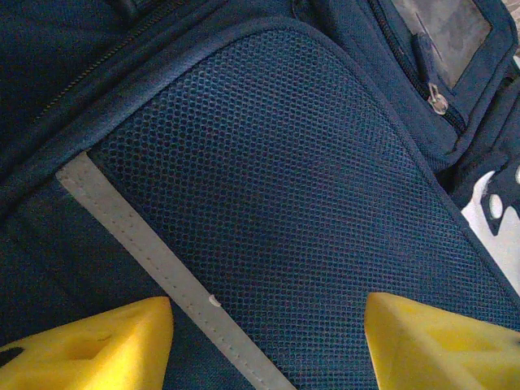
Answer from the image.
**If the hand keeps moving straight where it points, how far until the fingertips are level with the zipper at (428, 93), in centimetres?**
10.4 centimeters forward.

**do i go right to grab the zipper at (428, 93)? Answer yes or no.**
yes

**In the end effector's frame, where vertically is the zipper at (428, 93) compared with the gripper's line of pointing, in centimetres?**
4.8 centimeters up relative to the gripper axis.

